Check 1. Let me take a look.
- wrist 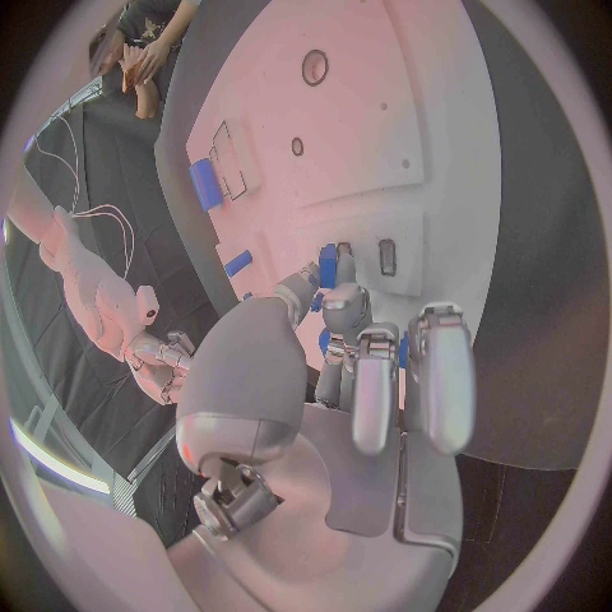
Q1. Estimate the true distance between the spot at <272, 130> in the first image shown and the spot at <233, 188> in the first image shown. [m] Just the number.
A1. 0.072

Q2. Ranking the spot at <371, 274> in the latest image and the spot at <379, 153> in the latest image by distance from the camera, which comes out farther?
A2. spot at <371, 274> in the latest image

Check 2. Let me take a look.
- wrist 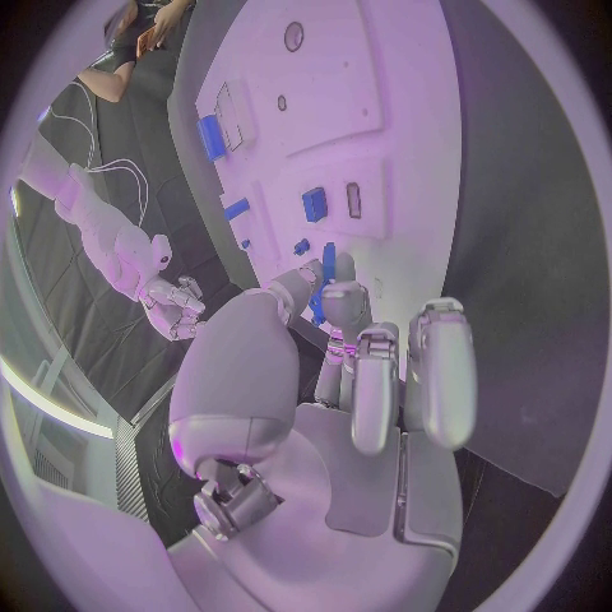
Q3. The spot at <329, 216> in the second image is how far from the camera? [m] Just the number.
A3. 0.153

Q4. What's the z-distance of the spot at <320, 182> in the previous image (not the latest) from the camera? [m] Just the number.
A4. 0.121

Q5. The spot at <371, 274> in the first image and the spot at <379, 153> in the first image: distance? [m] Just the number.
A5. 0.073

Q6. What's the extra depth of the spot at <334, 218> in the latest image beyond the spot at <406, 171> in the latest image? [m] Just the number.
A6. 0.059

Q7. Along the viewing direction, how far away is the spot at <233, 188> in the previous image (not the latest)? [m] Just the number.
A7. 0.167

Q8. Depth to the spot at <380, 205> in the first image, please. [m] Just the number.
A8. 0.107

